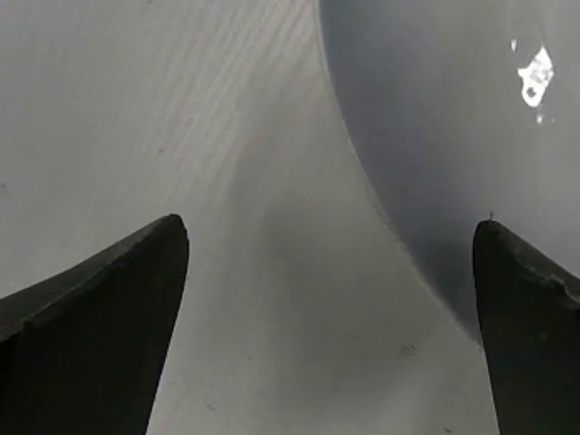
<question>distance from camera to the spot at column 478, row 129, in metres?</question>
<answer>approx. 0.155 metres</answer>
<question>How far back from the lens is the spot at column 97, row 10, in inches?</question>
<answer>approx. 6.9 inches</answer>
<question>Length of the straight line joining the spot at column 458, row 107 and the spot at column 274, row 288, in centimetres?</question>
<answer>approx. 7.2 centimetres</answer>
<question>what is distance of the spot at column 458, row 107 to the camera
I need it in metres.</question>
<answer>approx. 0.153 metres</answer>
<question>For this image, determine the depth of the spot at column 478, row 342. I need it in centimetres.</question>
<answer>approx. 18.2 centimetres</answer>
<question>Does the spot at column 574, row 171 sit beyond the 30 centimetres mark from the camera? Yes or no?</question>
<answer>no</answer>
